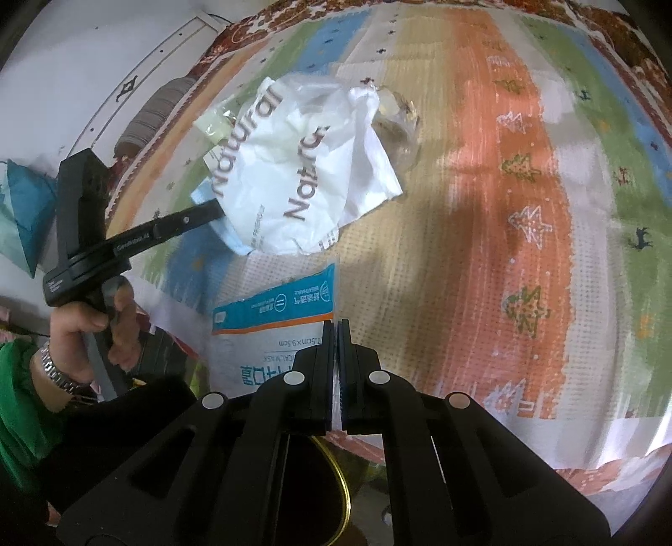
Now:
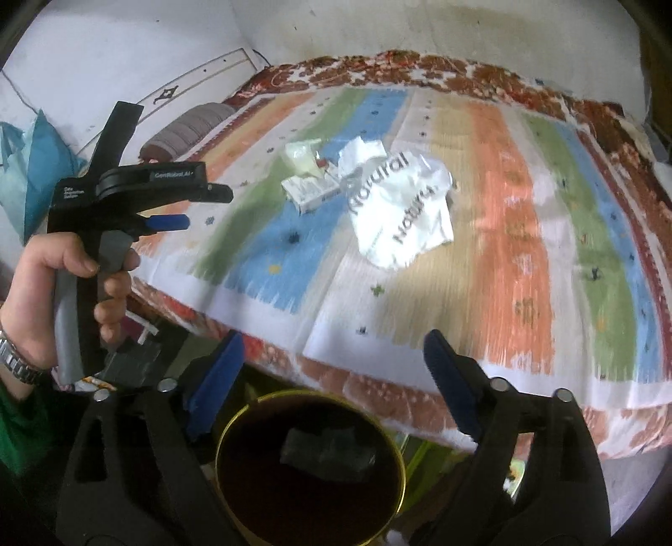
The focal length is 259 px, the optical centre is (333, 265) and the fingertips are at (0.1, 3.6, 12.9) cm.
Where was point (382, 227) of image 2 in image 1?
[262, 206]
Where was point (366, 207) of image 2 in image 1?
[234, 182]
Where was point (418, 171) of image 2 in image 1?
[299, 109]
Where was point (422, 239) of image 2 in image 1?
[337, 207]
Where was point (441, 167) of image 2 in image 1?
[337, 93]
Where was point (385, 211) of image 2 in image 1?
[267, 179]
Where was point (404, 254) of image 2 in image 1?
[312, 234]
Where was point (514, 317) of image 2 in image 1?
[502, 325]
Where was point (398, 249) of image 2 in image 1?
[299, 230]
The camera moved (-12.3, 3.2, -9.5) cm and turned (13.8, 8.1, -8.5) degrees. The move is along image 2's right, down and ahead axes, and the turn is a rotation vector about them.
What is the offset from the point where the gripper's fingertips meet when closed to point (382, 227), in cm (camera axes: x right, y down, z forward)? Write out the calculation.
Same point in image 1: (262, 206)
Lens distortion: small
Without the rotation = (262, 206) rotated by (-13.8, -8.1, 8.5) degrees = (229, 255)
Disparity in x = 229 - 382 = -153 px
Pixels from centre = 229 - 333 = -104 px
Depth = (focal length · move right - pixels from centre · move ahead) / disparity = (259 · (-12.3) - (-104) · (-9.5)) / (-153) = (-3185.7 - 988) / (-153) = -4173.7 / (-153) = 27.3 cm
Right of the camera = (x - centre x) · depth / focal length = (382 - 333) · 27.3 / 259 = 5.2 cm
Down from the camera = (y - centre y) · depth / focal length = (227 - 265) · 27.3 / 259 = -4.0 cm
From the fingertips = (right, down, depth) - fingertips = (5.2, -4.0, 27.3) - (0.1, 3.6, 12.9) = (5.1, -7.6, 14.4) cm
Between the fingers? no
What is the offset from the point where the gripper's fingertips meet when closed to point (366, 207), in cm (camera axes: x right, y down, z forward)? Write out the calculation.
Same point in image 1: (234, 182)
Lens distortion: small
Without the rotation = (234, 182) rotated by (-13.8, -8.1, 8.5) degrees = (205, 228)
Disparity in x = 205 - 366 = -161 px
Pixels from centre = 205 - 333 = -128 px
Depth = (focal length · move right - pixels from centre · move ahead) / disparity = (259 · (-12.3) - (-128) · (-9.5)) / (-161) = (-3185.7 - 1216) / (-161) = -4401.7 / (-161) = 27.3 cm
Right of the camera ≈ 3.6 cm
Down from the camera ≈ -6.3 cm
From the fingertips = (right, down, depth) - fingertips = (3.6, -6.3, 27.3) - (0.1, 3.6, 12.9) = (3.5, -9.9, 14.4) cm
Between the fingers? no
